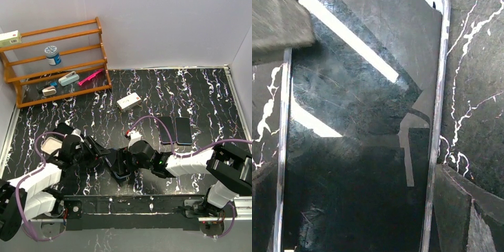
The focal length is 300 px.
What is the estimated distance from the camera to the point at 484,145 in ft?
0.465

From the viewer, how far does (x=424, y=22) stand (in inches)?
5.60

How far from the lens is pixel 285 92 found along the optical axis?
142mm

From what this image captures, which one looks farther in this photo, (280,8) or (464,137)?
(464,137)

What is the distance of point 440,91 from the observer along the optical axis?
0.145m

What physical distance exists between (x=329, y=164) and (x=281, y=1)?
0.242 feet

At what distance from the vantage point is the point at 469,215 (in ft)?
0.300

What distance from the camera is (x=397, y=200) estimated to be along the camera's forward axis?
0.145 metres

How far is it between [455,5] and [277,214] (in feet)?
0.434

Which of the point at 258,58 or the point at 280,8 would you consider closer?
the point at 280,8

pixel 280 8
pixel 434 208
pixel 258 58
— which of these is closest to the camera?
pixel 280 8

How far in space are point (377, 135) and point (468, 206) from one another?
62 millimetres

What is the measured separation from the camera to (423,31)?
14.2cm

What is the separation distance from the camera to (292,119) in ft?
0.468

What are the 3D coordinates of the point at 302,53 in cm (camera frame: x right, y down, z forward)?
(-3.6, -3.4, 14.2)

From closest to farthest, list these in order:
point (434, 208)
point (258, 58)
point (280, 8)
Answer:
point (280, 8) → point (434, 208) → point (258, 58)

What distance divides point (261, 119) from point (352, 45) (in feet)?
0.363

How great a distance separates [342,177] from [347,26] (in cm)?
7.2

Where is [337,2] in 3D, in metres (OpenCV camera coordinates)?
(-0.019, -0.058, 0.141)

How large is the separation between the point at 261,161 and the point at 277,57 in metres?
0.083

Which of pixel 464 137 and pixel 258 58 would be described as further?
pixel 258 58

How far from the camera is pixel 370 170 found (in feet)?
0.473

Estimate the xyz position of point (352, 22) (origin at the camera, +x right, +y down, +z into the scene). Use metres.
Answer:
(-0.012, -0.049, 0.142)
